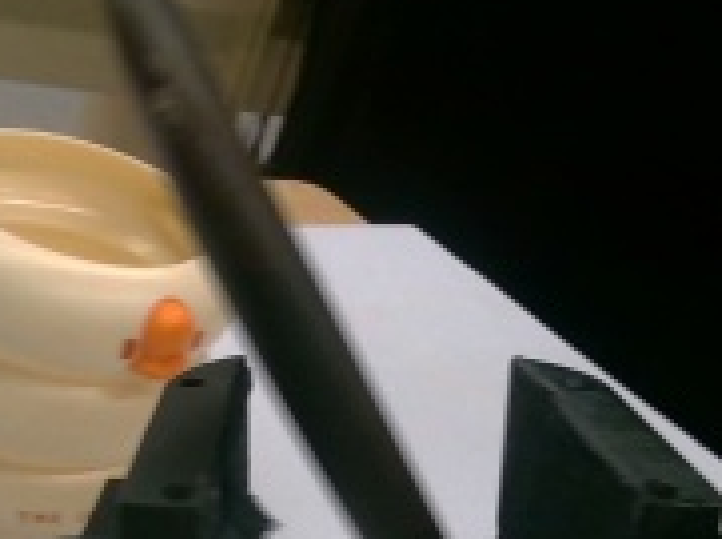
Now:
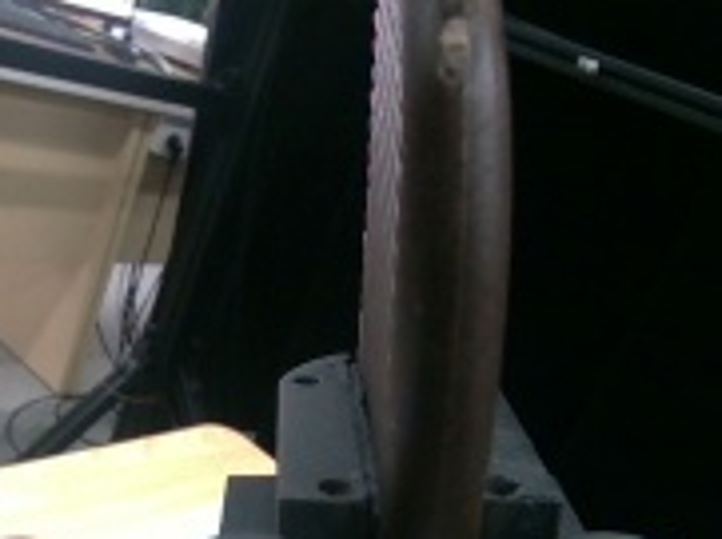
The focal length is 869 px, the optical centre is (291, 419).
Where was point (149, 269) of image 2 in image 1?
[274, 120]
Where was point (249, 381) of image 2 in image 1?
hidden
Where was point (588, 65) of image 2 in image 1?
out of view
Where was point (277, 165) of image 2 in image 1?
out of view
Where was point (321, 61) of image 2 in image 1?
out of view
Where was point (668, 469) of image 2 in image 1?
out of view
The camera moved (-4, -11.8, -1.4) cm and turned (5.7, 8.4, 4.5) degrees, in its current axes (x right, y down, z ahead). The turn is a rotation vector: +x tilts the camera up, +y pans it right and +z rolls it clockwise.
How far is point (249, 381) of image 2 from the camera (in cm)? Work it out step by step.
Same point in image 1: hidden, so can't triangulate
Depth ≈ 157.4 cm
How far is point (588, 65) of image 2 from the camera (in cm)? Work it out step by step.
Same point in image 1: out of view, so can't triangulate
Depth ≈ 109.6 cm
